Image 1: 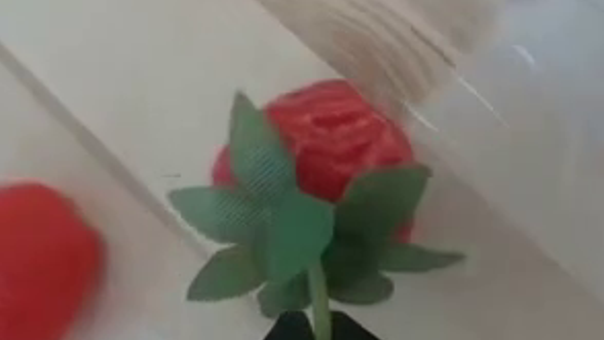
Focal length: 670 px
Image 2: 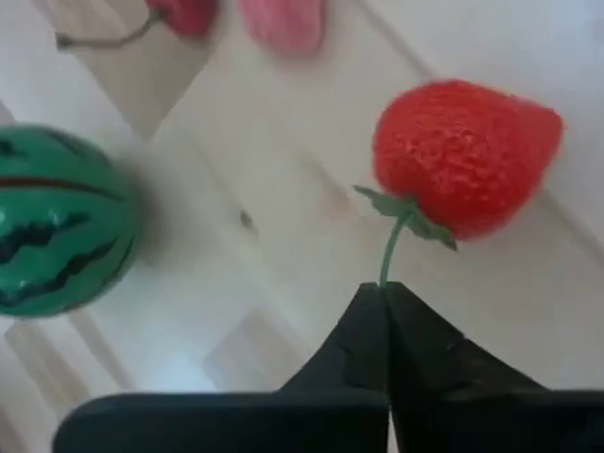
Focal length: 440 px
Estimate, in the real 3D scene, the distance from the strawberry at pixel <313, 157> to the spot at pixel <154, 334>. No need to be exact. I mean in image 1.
approx 6 cm
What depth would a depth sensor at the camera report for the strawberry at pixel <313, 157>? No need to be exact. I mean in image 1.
11 cm, roughly.
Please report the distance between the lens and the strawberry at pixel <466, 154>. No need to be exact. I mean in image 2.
Depth: 9 cm.
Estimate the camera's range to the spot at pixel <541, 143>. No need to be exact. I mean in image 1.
Approximately 12 cm.
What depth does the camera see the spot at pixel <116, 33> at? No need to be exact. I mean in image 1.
14 cm from the camera.
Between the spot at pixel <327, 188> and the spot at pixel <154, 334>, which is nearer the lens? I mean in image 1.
I'd say the spot at pixel <327, 188>.
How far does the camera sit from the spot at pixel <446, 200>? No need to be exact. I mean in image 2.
It's 9 cm away.
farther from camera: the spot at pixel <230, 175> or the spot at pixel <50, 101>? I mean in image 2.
Looks like the spot at pixel <50, 101>.
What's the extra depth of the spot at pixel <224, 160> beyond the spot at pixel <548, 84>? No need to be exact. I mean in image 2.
5 cm farther.
